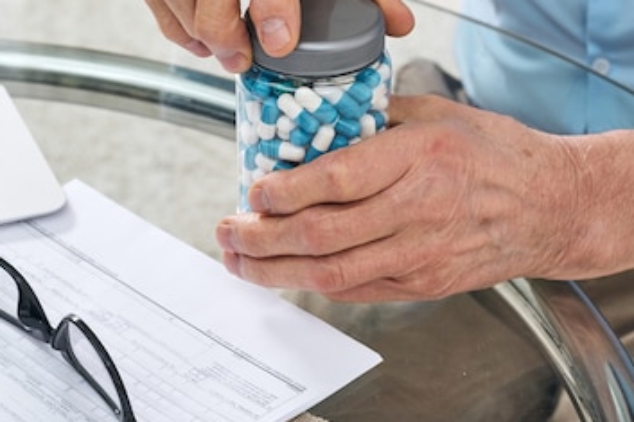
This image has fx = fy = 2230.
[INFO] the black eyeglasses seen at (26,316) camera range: 106.2 cm
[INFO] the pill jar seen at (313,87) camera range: 100.5 cm
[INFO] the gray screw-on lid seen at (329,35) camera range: 100.0 cm
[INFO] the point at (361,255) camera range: 106.4 cm
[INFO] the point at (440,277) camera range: 108.2 cm
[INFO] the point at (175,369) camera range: 104.5 cm
